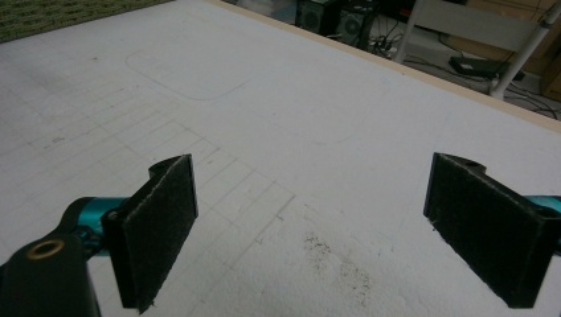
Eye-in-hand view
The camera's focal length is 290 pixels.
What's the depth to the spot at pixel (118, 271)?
6.2 cm.

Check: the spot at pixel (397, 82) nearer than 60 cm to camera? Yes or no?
Yes.

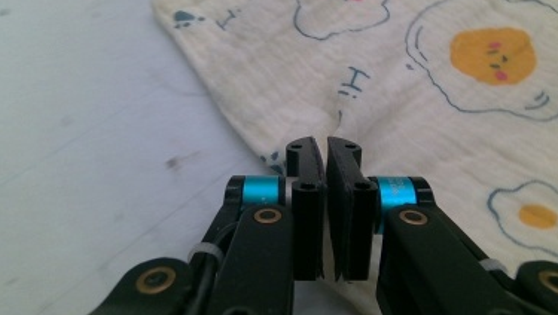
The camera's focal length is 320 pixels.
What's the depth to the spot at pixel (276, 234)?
6.6 cm.

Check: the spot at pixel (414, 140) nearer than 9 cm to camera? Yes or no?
No.

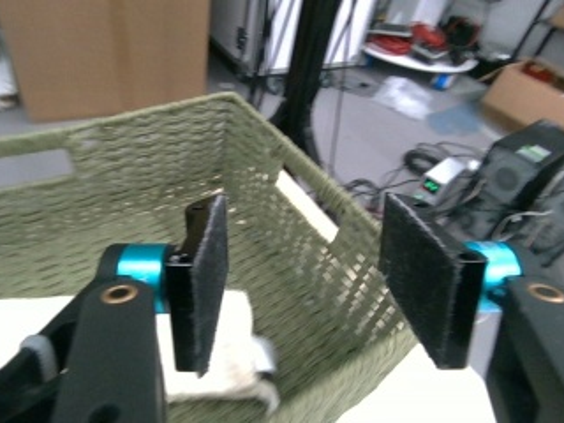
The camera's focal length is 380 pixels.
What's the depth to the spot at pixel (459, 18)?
264.5 cm.

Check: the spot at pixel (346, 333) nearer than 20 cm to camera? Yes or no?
No.

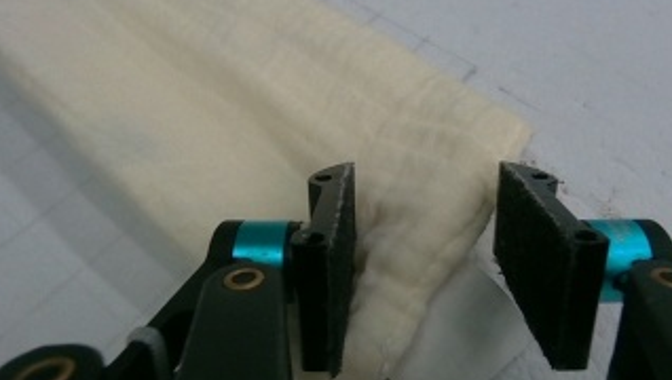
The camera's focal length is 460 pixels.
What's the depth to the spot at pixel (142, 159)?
11.3 cm.

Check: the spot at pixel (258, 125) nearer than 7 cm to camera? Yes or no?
No.

